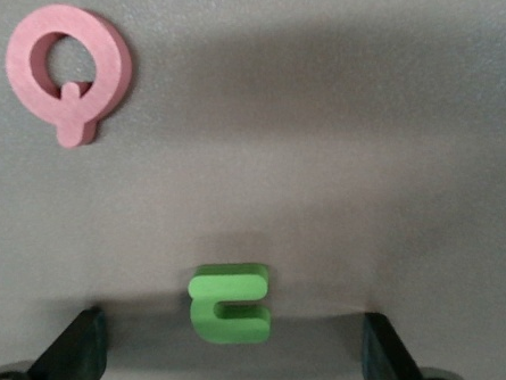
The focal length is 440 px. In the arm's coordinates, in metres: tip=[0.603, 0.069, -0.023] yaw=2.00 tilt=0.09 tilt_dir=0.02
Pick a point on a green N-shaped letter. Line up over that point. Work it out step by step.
Green N-shaped letter: pixel (220, 323)
Spot straight below the gripper: (235, 335)
Offset right in the image ~ -0.002 m
Offset up in the image ~ 0.020 m
Image right, in the arm's axes = (cos(yaw), sin(yaw)) = (cos(2.00), sin(2.00)) = (-0.416, 0.909)
Image up, in the arm's axes = (-sin(yaw), cos(yaw)) = (-0.909, -0.416)
Move = offset right * image right + offset up * image up = -0.002 * (-0.416, 0.909) + 0.020 * (-0.909, -0.416) = (-0.017, -0.010) m
Goal = tip + move = (0.603, 0.069) + (-0.017, -0.010) = (0.586, 0.059) m
Length of the move = sqrt((-0.017)**2 + (-0.010)**2) = 0.01972 m
Lined up before the move (within 0.02 m)? 0.01972 < 0.02, so yes
